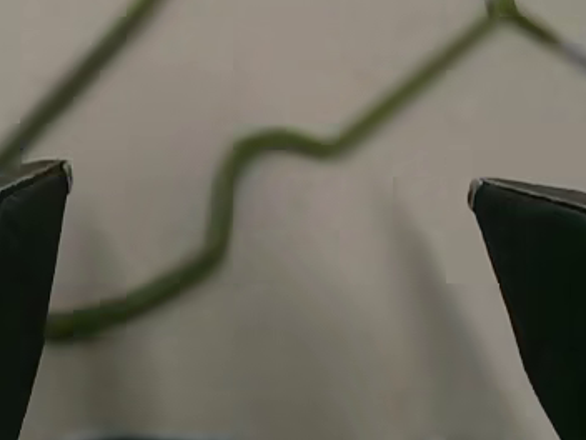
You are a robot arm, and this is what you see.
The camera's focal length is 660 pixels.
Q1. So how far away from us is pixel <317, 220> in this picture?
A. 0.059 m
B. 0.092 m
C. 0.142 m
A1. C.

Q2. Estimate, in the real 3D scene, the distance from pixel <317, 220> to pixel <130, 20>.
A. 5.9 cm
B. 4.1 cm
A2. A.

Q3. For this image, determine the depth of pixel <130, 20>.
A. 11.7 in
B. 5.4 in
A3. B.

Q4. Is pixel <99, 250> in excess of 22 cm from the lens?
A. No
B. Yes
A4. A.

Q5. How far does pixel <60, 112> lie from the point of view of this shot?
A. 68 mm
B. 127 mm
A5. B.

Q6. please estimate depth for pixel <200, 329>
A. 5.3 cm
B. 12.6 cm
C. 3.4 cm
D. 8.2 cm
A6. B.

